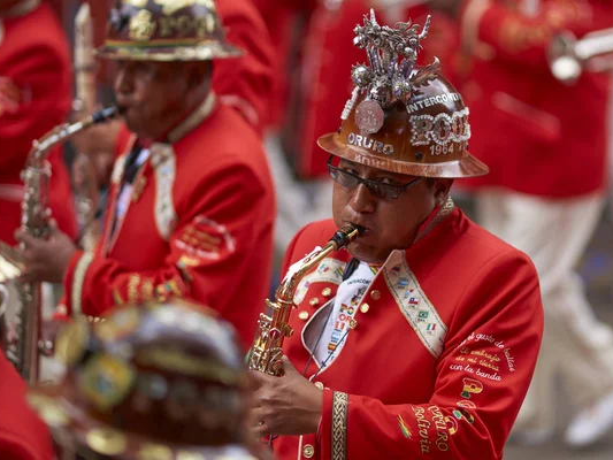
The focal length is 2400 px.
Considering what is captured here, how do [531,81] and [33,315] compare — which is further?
[531,81]

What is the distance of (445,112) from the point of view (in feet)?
19.5

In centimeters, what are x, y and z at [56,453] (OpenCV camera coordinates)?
(-82, 73, 789)

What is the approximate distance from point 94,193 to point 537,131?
9.34ft

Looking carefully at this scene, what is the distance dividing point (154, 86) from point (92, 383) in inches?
165

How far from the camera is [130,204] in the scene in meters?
8.20

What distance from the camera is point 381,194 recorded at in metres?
6.00

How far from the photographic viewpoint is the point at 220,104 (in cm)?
846

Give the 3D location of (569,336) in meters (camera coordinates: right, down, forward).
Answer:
(1.29, 0.52, 11.75)

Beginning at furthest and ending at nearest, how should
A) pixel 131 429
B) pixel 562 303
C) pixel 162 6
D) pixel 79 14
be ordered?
1. pixel 562 303
2. pixel 79 14
3. pixel 162 6
4. pixel 131 429

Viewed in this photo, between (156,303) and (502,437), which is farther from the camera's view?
(502,437)

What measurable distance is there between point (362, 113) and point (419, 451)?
0.85 metres

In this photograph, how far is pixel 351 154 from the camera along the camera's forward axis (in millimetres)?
5969

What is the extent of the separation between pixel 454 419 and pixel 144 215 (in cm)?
259

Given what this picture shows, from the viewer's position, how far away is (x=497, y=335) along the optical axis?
586cm

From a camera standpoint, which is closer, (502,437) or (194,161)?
(502,437)

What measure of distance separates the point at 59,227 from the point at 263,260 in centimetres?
283

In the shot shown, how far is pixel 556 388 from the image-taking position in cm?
1337

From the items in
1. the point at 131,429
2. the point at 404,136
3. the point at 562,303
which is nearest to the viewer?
the point at 131,429

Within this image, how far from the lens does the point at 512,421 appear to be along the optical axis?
5953 mm

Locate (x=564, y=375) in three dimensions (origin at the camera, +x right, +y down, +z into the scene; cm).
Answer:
(131, 74, 1223)

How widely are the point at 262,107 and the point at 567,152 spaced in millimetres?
1680

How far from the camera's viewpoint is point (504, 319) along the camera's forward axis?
5.90m
